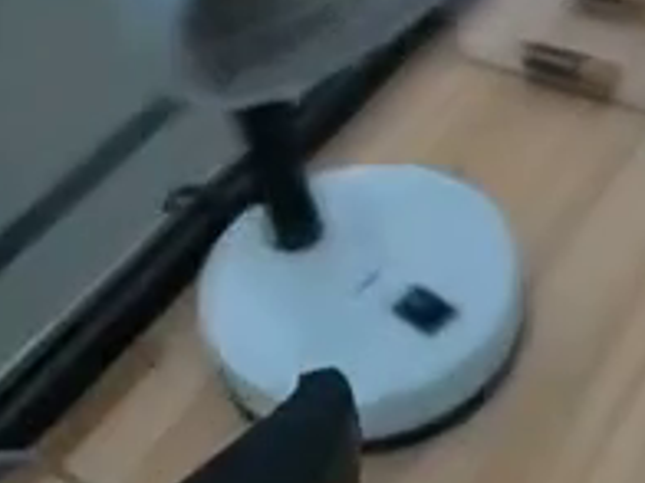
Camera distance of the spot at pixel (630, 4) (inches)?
20.9 in.
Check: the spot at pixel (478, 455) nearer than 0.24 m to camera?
No.
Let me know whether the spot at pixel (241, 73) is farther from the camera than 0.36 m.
No.
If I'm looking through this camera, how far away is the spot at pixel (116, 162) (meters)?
1.877 m.
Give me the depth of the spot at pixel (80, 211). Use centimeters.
180.7 cm.
